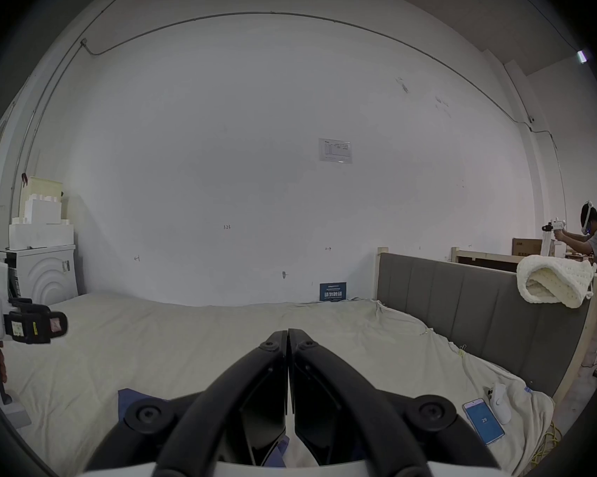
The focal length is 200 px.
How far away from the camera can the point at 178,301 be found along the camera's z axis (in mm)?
1067

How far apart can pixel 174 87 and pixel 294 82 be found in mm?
913

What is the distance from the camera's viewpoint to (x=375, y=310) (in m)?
0.939

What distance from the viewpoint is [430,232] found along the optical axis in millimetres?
1351

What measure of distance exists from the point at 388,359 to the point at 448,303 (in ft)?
1.030

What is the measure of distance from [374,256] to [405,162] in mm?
759

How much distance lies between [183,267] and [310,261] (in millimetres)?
782

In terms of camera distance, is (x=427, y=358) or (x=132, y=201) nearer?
(x=427, y=358)

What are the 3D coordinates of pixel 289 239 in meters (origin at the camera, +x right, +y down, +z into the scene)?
(-0.055, 0.003, 1.181)

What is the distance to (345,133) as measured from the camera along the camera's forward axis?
123.3 cm

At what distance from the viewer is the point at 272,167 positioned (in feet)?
3.804

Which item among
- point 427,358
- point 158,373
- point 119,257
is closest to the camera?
point 158,373

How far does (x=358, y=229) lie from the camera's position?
1250mm

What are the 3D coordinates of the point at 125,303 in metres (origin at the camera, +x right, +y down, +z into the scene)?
(-1.035, 0.384, 0.850)

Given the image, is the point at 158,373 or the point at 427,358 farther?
the point at 427,358

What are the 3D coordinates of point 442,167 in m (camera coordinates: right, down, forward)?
(1.251, -0.626, 1.375)

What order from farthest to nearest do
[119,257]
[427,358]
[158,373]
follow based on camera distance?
[119,257] > [427,358] > [158,373]

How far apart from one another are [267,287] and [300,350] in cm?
112.5

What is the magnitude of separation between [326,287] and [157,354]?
0.988 metres

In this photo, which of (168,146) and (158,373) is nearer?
(158,373)

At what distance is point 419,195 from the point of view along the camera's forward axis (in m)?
1.329

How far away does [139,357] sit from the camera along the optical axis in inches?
17.32

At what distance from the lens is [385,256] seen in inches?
43.46
